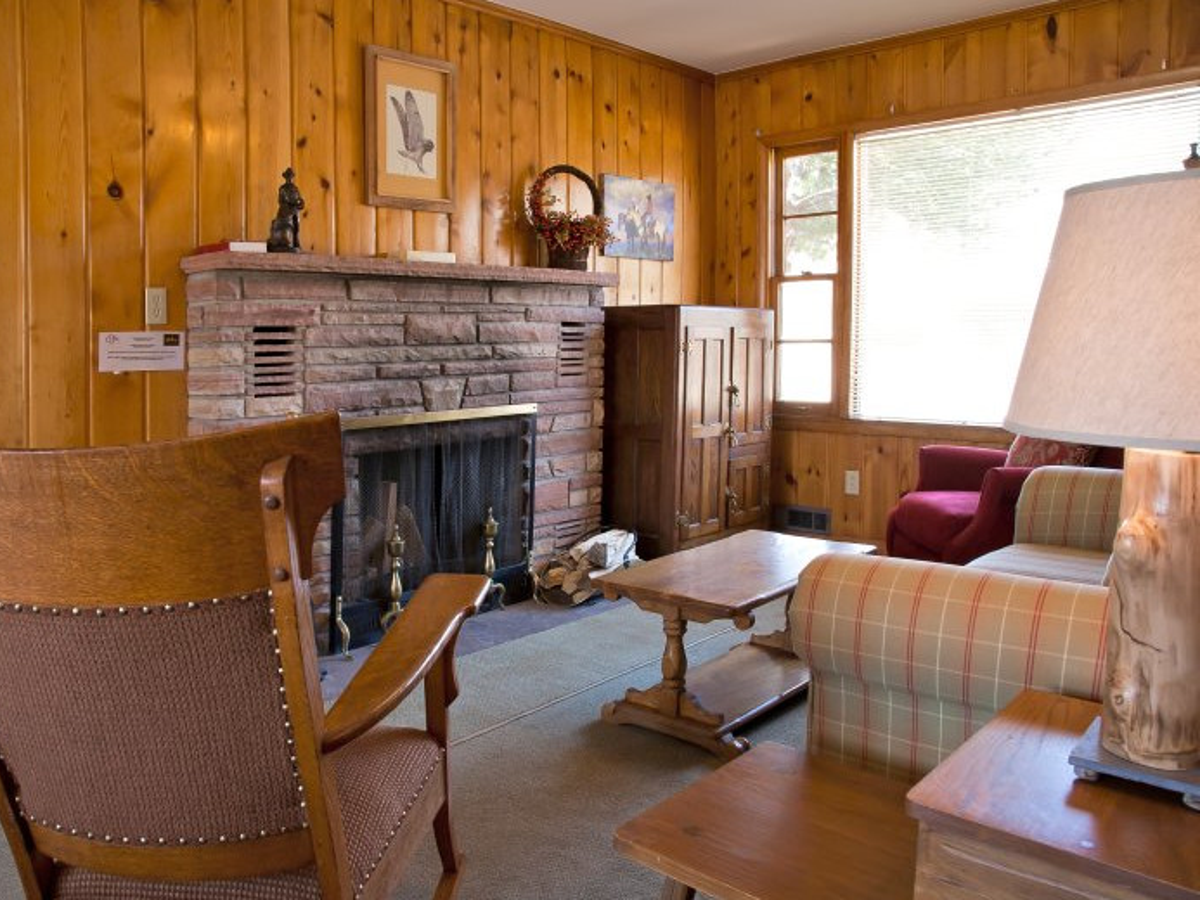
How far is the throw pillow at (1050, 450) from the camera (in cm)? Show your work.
Opposite edges: (1007, 451), (1095, 455)
Real size ≈ 32.8 cm
Apparent size = √((1095 - 1007)² + (455 - 451)²) = 88 px
Focal length ≈ 1090 px
Depth = focal length × real size / apparent size = 1090 × 32.8 / 88 = 406.3 cm
